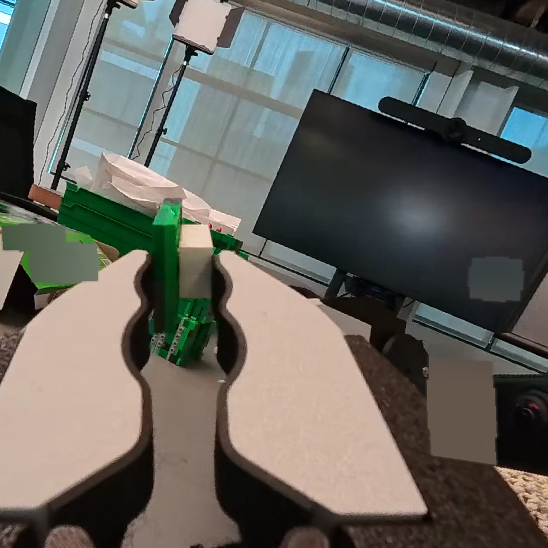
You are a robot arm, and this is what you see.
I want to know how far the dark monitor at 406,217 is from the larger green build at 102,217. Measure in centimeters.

Around 266.6 centimeters

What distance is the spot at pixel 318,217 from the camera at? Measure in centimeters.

Around 307.7 centimeters

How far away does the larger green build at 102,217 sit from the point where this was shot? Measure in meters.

Around 0.696 meters

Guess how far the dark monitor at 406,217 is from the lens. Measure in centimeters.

Around 313.9 centimeters

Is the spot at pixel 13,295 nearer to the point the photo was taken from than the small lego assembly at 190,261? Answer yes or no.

No

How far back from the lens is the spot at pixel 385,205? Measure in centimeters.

Around 311.8 centimeters

